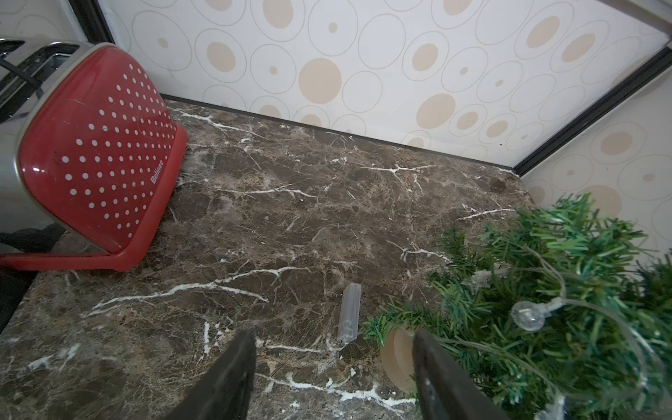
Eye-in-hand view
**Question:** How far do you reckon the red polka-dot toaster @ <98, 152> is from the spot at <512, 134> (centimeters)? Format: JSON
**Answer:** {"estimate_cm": 97.7}

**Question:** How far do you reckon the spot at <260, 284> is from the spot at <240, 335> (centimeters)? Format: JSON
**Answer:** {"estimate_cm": 31.9}

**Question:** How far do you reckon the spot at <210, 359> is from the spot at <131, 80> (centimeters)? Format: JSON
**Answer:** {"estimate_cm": 37.9}

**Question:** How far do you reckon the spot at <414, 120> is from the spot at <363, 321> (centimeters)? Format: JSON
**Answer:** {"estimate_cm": 53.8}

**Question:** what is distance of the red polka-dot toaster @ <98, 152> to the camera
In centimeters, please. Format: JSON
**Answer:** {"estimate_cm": 27.2}

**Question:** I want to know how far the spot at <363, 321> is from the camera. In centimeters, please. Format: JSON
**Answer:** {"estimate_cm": 40.4}

